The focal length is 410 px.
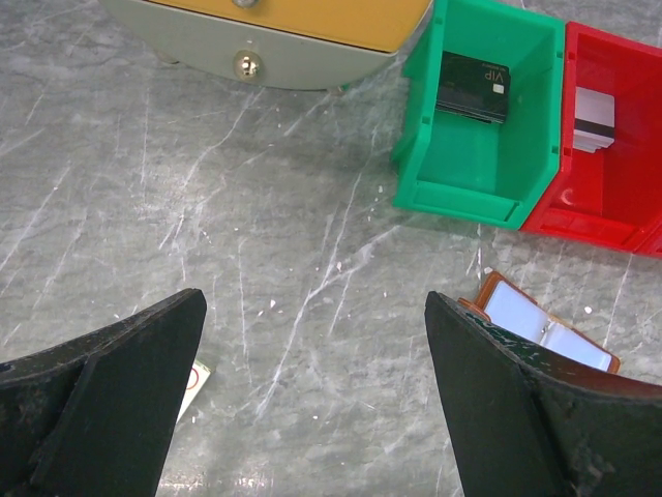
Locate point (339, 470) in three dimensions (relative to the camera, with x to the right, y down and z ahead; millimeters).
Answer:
(8, 184, 337)

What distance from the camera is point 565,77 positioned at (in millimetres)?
341

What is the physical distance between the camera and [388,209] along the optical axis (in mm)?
380

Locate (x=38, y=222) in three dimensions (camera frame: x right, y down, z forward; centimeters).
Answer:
(-23.9, -2.4, 32.9)

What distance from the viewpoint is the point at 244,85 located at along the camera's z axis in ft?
1.235

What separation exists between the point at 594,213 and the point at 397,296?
0.753 feet

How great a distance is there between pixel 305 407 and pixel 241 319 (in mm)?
92

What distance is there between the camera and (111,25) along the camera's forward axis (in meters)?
0.365

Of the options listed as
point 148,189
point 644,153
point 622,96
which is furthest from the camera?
point 622,96

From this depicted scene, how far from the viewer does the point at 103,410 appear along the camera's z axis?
89 mm

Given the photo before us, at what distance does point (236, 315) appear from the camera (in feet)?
1.126

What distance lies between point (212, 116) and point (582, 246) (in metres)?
0.384

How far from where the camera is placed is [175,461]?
0.318 m

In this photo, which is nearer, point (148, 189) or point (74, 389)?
point (74, 389)

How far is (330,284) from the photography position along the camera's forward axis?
360mm

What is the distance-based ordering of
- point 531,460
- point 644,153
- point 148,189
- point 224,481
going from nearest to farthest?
point 531,460 < point 224,481 < point 148,189 < point 644,153

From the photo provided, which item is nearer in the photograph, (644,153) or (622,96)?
(644,153)

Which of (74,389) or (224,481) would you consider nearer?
(74,389)

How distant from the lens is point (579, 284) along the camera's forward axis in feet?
1.314

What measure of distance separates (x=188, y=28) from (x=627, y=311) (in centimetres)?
47.3

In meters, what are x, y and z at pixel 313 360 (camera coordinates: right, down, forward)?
(-0.014, 0.094, 0.348)

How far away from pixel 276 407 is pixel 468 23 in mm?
371

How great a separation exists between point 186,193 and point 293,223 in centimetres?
9.6
